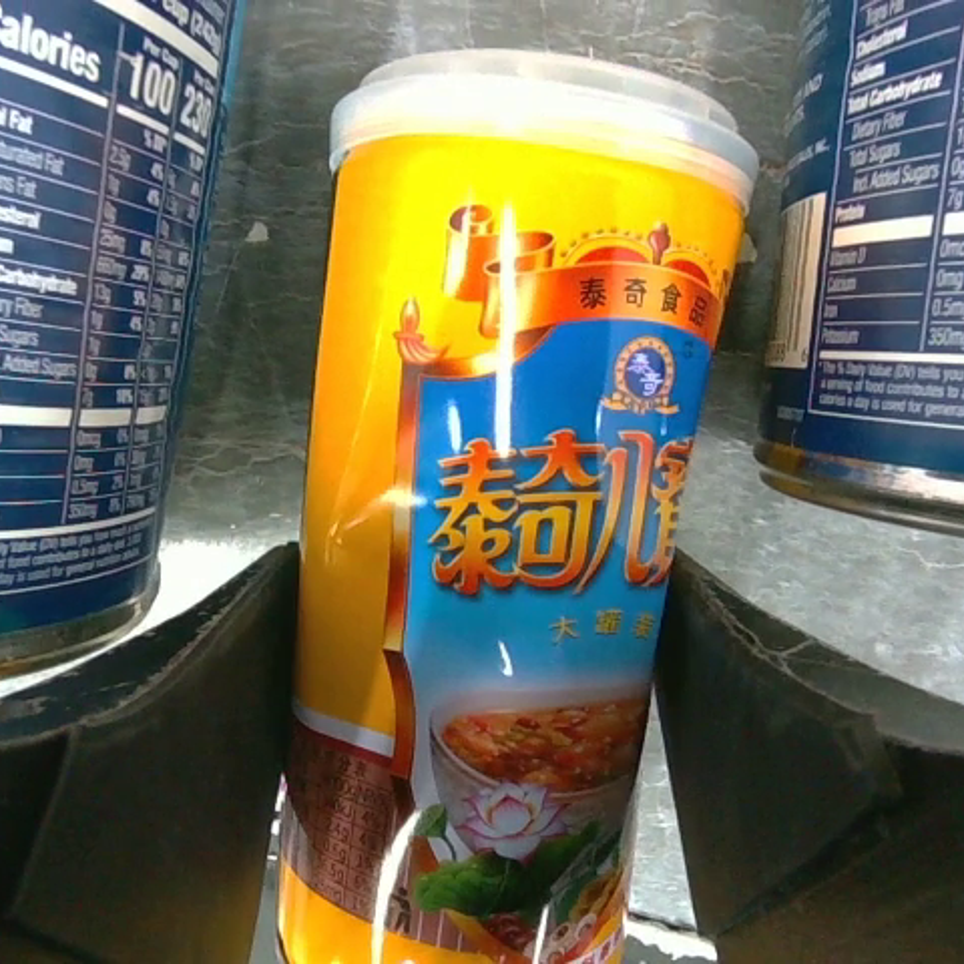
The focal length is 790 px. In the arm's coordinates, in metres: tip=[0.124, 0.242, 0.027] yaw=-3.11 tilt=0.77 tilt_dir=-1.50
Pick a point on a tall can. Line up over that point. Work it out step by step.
Tall can: pixel (539, 215)
Where the gripper would land: (474, 572)
Gap right in the picture ≈ 0.010 m
Gap up in the picture ≈ 0.055 m
Picture right, in the arm's axes = (cos(yaw), sin(yaw)) = (cos(-3.11), sin(-3.11)) = (-1.000, -0.032)
Picture up, in the arm's axes = (-sin(yaw), cos(yaw)) = (0.032, -1.000)
Move = gap right · picture right + gap up · picture up = 0.010 · (-1.000, -0.032) + 0.055 · (0.032, -1.000) = (-0.008, -0.055) m
Target = tip + move = (0.124, 0.242) + (-0.008, -0.055) = (0.116, 0.187) m
Length of the move = √((-0.008)² + (-0.055)²) = 0.056 m
Lined up already (within 0.02 m)? 0.056 ≥ 0.02, so no
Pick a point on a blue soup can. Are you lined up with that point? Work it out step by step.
Blue soup can: pixel (31, 141)
Where the gripper would land: (474, 572)
Gap right in the picture ≈ -0.046 m
Gap up in the picture ≈ 0.061 m
Picture right, in the arm's axes = (cos(yaw), sin(yaw)) = (cos(-3.11), sin(-3.11)) = (-1.000, -0.032)
Picture up, in the arm's axes = (-sin(yaw), cos(yaw)) = (0.032, -1.000)
Move = gap right · picture right + gap up · picture up = -0.046 · (-1.000, -0.032) + 0.061 · (0.032, -1.000) = (0.048, -0.060) m
Target = tip + move = (0.124, 0.242) + (0.048, -0.060) = (0.172, 0.182) m
Length of the move = √(0.048² + (-0.060)²) = 0.077 m
Lined up (within 0.02 m)? 0.077 ≥ 0.02, so no
